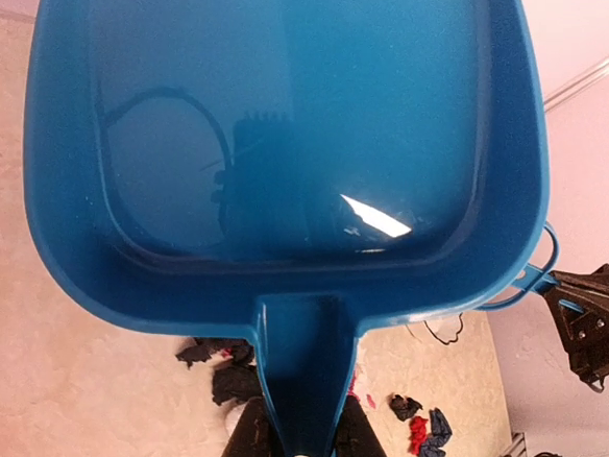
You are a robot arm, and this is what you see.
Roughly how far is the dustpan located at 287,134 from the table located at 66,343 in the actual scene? about 29.6 cm
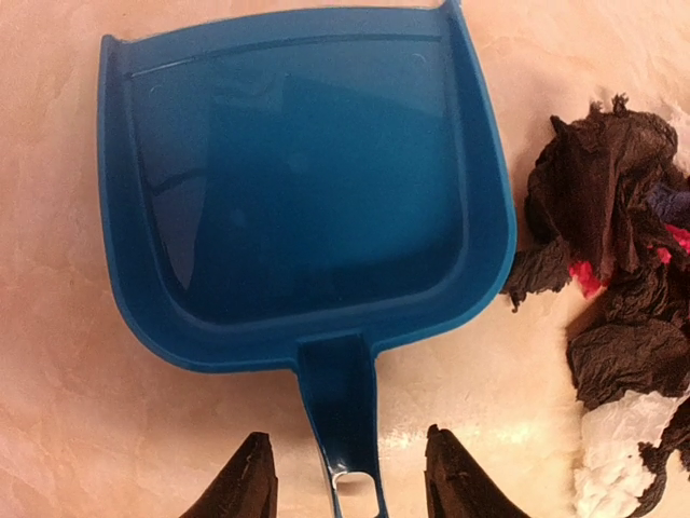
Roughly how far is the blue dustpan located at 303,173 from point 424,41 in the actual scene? about 6.4 cm
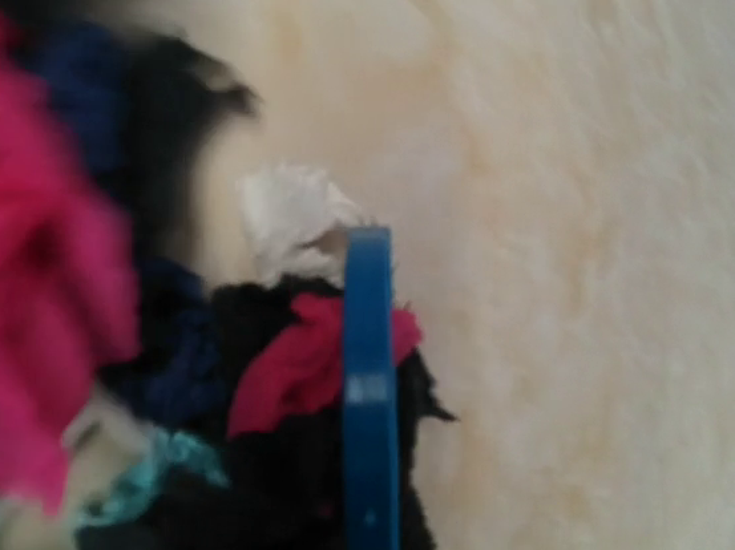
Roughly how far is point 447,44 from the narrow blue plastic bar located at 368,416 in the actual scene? about 14.9 cm
